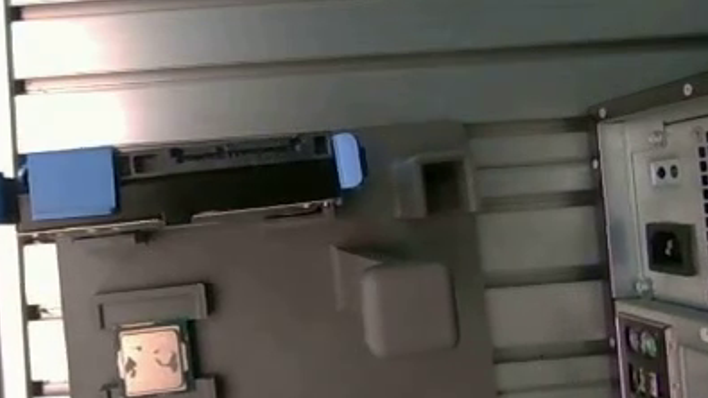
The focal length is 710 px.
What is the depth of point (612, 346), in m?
0.373
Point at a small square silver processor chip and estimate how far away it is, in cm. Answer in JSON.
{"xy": [153, 352], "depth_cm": 35.2}
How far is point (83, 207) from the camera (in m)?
0.214
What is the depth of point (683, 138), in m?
0.323
